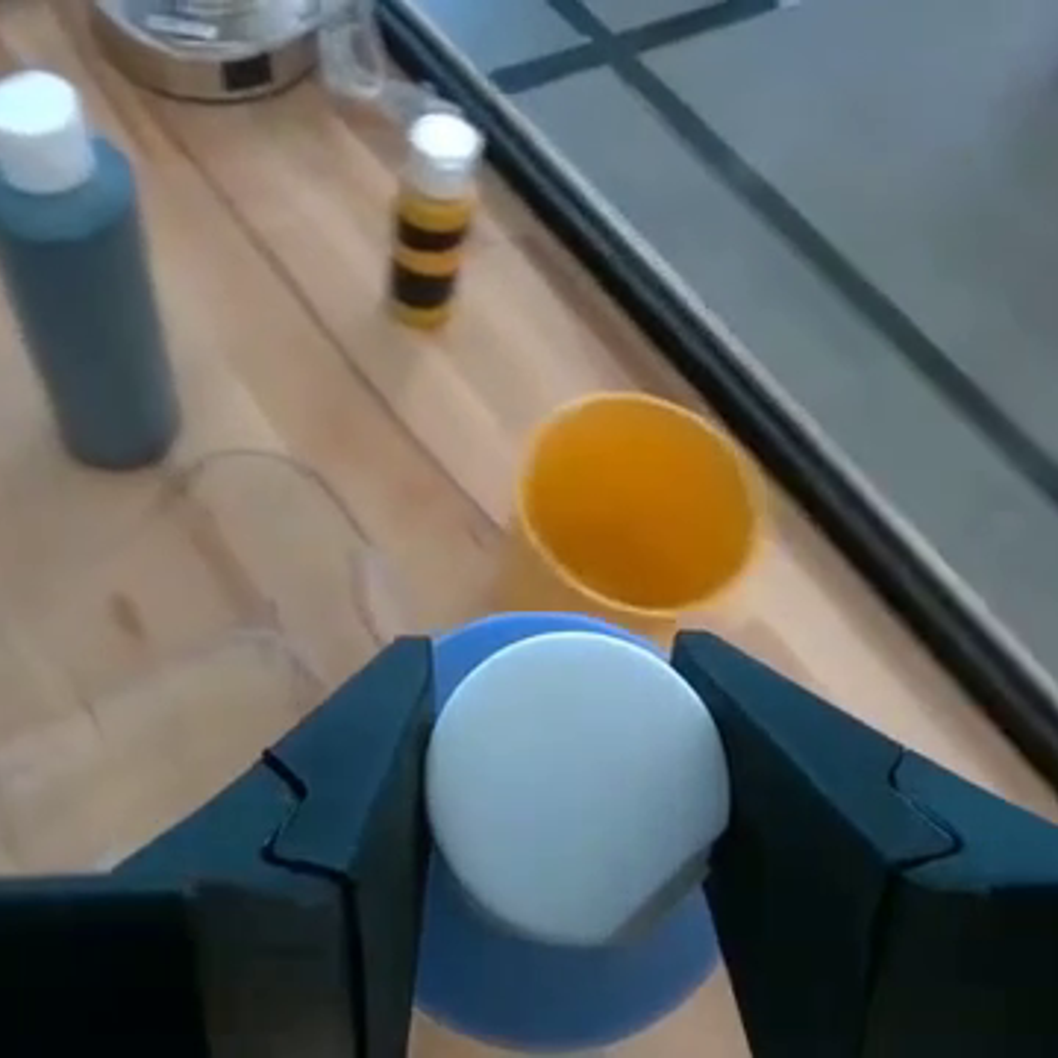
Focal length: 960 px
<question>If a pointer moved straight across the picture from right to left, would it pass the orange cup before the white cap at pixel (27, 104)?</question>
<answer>yes</answer>
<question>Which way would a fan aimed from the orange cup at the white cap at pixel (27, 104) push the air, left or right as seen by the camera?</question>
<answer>left</answer>
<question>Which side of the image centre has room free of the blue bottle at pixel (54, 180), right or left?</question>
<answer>right</answer>
